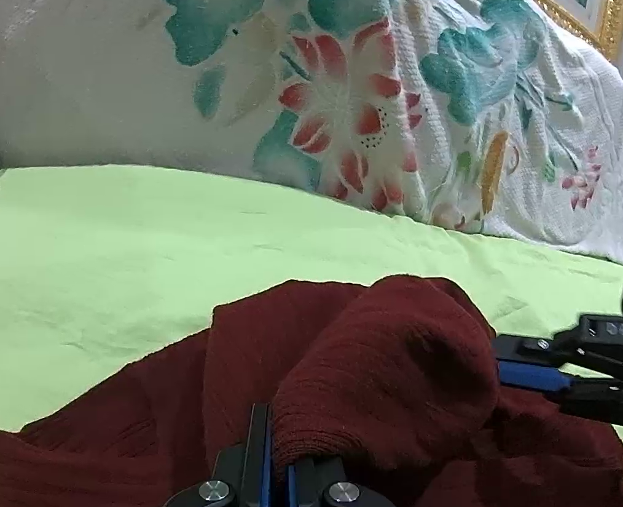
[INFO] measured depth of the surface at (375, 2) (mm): 334
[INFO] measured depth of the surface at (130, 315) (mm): 237
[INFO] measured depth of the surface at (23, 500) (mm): 107
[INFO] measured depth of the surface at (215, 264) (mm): 301
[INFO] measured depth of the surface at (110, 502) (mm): 126
